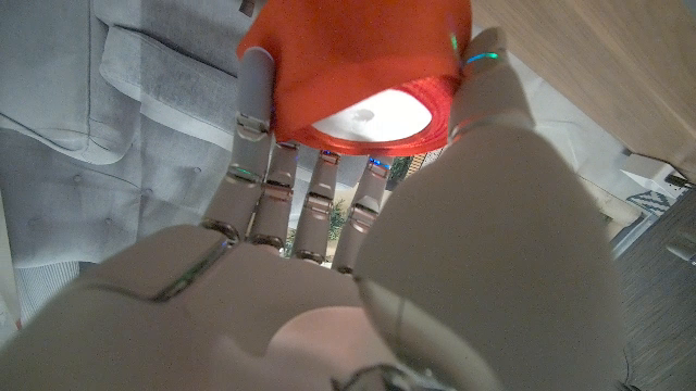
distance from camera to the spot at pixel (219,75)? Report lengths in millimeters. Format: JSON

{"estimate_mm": 396}

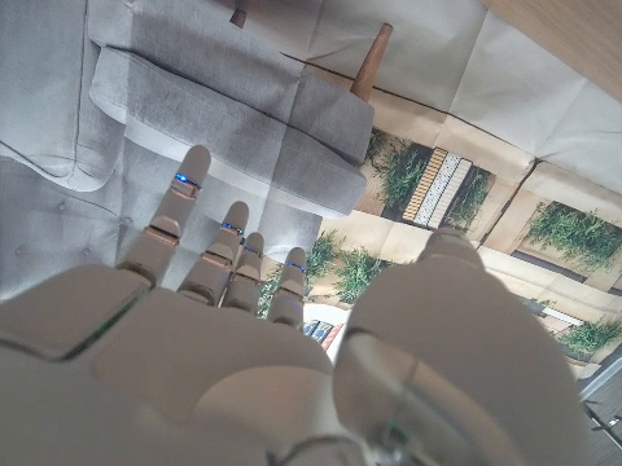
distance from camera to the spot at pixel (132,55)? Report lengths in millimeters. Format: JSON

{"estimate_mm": 393}

